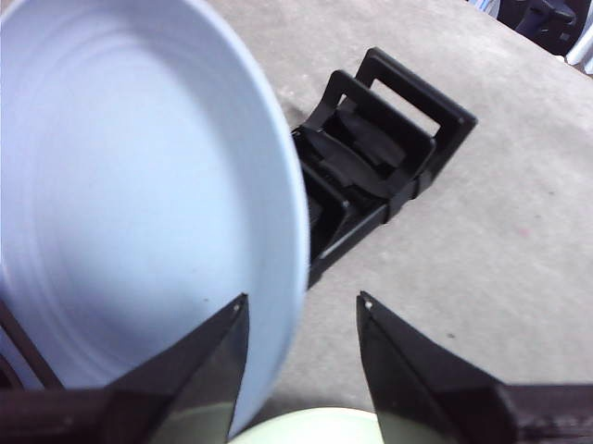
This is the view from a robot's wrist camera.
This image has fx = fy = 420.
From this vantage point, how far off is the spot at x=319, y=133?
A. 198 mm
B. 374 mm
B. 374 mm
So how far away from us is the rack located at x=388, y=148 in this picture?
A. 652 mm
B. 368 mm
C. 117 mm
D. 208 mm
B. 368 mm
At what distance from the camera does the blue plate located at x=138, y=185 appear?
A. 121 mm
B. 193 mm
C. 308 mm
D. 492 mm
B. 193 mm
The spot at x=320, y=52 is how far from the camera?
A. 2977 mm
B. 923 mm
C. 1658 mm
D. 514 mm
D. 514 mm
Estimate depth: the spot at x=476, y=65.
A. 607 mm
B. 156 mm
C. 308 mm
A. 607 mm
Please report the distance between the lens and the spot at x=416, y=180.
A. 377 mm
B. 117 mm
C. 65 mm
D. 210 mm
A. 377 mm
I wonder if the spot at x=382, y=267 is further away from the camera than the spot at x=11, y=112.
A. No
B. Yes
B. Yes
Roughly how far is the rack located at x=388, y=148 from the blue plate located at x=138, y=185 in the actual scene?
A. 128 mm
B. 236 mm
C. 70 mm
B. 236 mm
